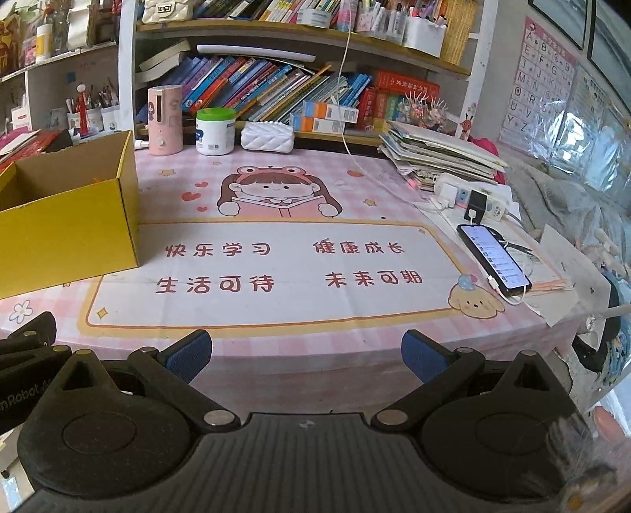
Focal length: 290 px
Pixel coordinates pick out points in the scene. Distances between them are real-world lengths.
Now find how far pixel (367, 234) is from pixel (475, 330).
Answer: 8.3 inches
pixel (440, 291) or pixel (429, 197) nearer to camera
Answer: pixel (440, 291)
Is it the case that pixel (344, 257) is closer to the camera than pixel (383, 351)?
Answer: no
Say the depth of pixel (335, 322).
Answer: 11.7 inches
Say the depth of pixel (475, 330).
Answer: 12.2 inches
